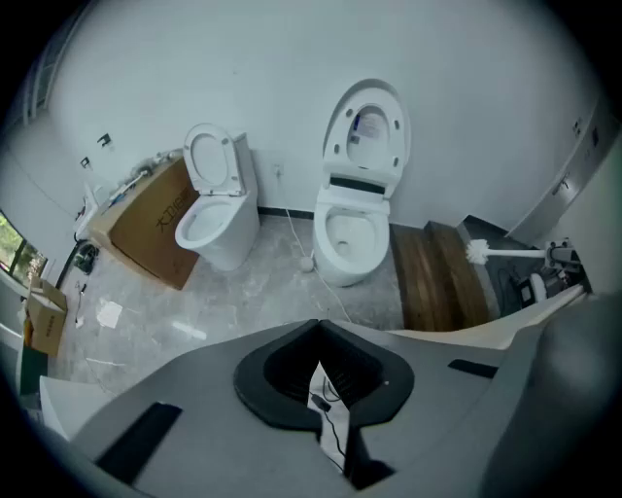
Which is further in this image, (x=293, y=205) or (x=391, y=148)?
(x=293, y=205)

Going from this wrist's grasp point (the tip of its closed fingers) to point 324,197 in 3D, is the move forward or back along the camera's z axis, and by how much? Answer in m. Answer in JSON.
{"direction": "forward", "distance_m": 0.663}

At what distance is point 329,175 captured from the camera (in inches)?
27.92

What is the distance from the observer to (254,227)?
3.411 feet

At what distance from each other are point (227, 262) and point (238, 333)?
1.462ft

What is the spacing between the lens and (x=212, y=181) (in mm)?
739

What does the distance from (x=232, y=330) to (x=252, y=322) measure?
0.426ft

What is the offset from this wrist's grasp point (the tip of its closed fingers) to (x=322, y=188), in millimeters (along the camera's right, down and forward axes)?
(34, -391, 676)

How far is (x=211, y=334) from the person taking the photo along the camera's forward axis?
2.327 feet

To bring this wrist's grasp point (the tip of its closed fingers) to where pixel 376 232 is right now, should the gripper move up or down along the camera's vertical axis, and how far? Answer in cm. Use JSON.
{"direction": "up", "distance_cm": 13.7}

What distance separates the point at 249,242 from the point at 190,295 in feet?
1.857

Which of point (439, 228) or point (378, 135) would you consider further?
point (439, 228)

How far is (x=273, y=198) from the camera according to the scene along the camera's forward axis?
1131 millimetres

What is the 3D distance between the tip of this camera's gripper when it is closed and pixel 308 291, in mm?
840

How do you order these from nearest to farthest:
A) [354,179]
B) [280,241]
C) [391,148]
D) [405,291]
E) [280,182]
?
1. [391,148]
2. [354,179]
3. [405,291]
4. [280,182]
5. [280,241]

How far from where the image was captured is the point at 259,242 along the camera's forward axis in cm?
111.0

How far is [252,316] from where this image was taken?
2.632 ft

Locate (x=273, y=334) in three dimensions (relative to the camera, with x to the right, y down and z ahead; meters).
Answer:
(-0.026, 0.053, 0.083)

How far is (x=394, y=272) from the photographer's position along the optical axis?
1035 millimetres

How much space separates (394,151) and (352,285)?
819 mm

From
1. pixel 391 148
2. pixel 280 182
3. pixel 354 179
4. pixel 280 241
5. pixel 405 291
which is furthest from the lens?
pixel 280 241

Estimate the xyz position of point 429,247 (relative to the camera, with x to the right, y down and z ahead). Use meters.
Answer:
(0.972, -0.010, 1.072)

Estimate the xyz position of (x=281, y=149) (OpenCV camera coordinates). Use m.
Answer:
(-0.207, -0.620, 0.807)

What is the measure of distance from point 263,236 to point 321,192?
0.614 metres

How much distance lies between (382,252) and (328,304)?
464 millimetres

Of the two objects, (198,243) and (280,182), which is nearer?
(198,243)

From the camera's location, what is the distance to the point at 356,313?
852 millimetres
